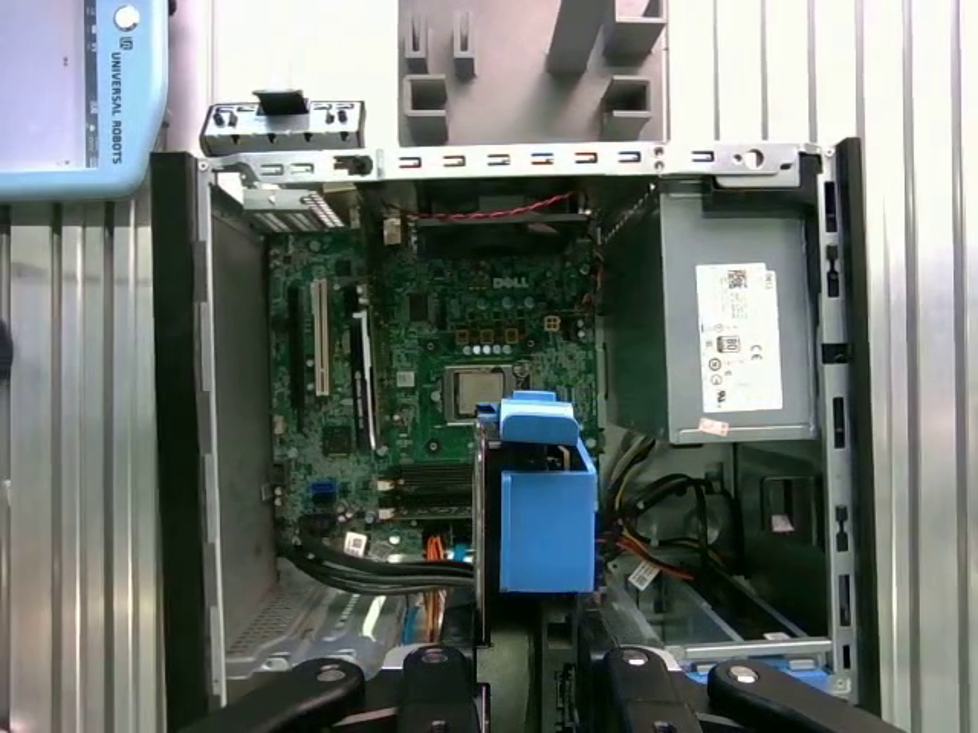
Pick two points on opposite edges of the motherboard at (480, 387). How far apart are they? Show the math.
True span: about 24.1 cm
Edges: (273, 395), (597, 384)
Apparent span = sqrt((597 - 273)^2 + (395 - 384)^2) = 324 px
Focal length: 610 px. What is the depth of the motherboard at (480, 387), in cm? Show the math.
Distance = focal length * true span / apparent span = 610 * 24.1 / 324 = 45.4 cm
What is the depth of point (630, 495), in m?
0.456
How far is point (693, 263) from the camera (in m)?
0.316
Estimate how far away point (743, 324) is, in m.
0.316
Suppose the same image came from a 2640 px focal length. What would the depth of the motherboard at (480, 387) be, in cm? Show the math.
Distance = focal length * true span / apparent span = 2640 * 24.1 / 324 = 196.4 cm
